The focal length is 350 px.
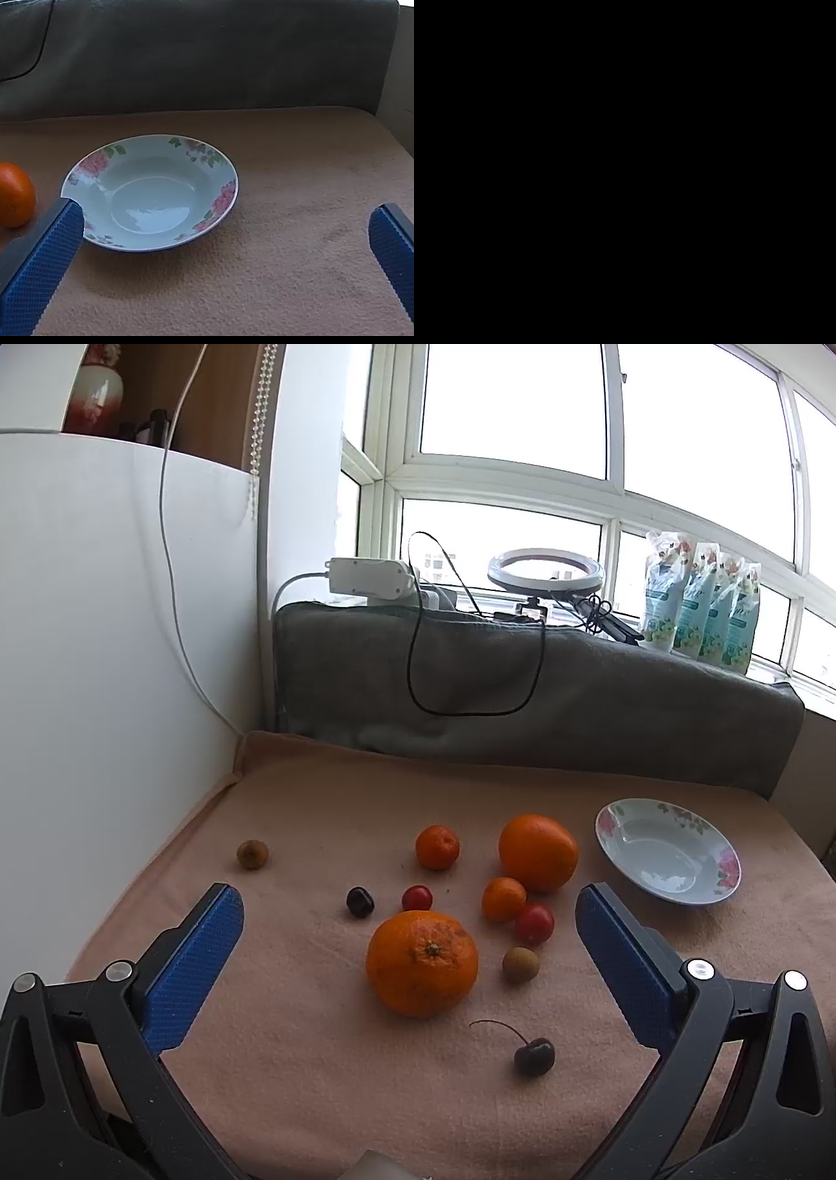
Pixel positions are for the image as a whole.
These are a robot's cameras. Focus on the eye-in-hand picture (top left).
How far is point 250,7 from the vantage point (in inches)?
16.13

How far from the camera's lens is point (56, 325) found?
24.2cm

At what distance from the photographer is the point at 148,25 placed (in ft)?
1.346

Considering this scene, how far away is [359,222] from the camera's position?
0.330 metres

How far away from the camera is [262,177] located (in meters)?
0.398

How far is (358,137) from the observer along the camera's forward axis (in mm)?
455

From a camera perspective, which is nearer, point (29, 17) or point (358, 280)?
point (358, 280)

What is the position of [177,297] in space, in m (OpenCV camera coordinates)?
(-0.024, 0.108, 0.271)

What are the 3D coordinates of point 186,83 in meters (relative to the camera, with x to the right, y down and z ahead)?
(-0.029, -0.117, 0.467)

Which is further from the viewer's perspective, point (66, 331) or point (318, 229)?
point (318, 229)

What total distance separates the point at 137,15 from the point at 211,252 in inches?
11.76

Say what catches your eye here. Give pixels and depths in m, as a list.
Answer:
- flowered plate [148, 192]: 0.377 m

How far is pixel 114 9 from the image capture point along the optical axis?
15.64 inches

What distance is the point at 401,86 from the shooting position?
0.497 meters

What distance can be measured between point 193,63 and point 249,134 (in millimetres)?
123

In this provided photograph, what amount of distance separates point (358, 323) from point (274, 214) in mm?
146

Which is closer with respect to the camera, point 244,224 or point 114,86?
point 244,224

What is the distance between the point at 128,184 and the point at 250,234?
14.9 cm
